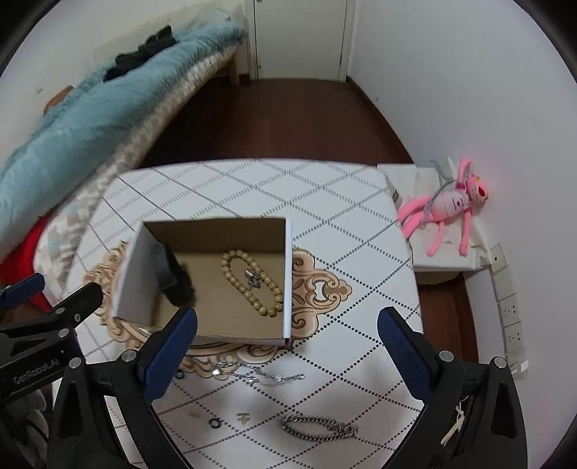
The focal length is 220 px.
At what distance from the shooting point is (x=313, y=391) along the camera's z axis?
199 millimetres

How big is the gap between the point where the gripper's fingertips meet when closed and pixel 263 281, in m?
0.134

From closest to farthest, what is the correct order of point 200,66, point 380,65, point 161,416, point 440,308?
point 161,416 → point 440,308 → point 200,66 → point 380,65

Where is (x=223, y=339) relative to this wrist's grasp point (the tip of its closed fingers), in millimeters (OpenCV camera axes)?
(-63, 56, 70)

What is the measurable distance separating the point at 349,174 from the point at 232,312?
0.933 ft

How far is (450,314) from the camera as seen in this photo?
25.31 inches

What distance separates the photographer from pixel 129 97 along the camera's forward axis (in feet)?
1.260

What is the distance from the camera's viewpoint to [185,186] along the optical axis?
343 millimetres

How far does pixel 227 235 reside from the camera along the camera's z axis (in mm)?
245

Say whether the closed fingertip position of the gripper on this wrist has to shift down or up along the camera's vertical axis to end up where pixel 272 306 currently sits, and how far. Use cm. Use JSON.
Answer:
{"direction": "down", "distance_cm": 3.2}

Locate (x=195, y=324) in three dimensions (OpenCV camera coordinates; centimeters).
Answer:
(-4.7, 4.1, 10.2)

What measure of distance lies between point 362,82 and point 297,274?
6.180 ft

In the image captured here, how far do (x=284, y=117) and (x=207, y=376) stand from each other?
1.442 metres

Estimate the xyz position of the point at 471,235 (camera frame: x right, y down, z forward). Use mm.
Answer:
(608, -34, 546)

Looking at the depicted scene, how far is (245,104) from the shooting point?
1.380 m

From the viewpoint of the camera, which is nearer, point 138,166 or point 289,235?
point 289,235

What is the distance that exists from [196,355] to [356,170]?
372mm

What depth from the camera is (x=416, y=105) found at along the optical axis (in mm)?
797

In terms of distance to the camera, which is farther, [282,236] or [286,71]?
[286,71]

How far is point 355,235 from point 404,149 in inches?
40.62

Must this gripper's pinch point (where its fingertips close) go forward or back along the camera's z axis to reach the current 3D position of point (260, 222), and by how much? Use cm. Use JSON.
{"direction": "forward", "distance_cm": 9.9}

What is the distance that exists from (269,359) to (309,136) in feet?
3.937

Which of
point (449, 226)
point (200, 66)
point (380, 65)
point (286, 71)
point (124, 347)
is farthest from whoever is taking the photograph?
point (286, 71)

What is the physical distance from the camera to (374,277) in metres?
0.265

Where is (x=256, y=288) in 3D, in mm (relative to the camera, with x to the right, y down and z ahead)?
(-35, 50, 256)

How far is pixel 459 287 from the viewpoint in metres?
0.641

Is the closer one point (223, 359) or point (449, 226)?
point (223, 359)
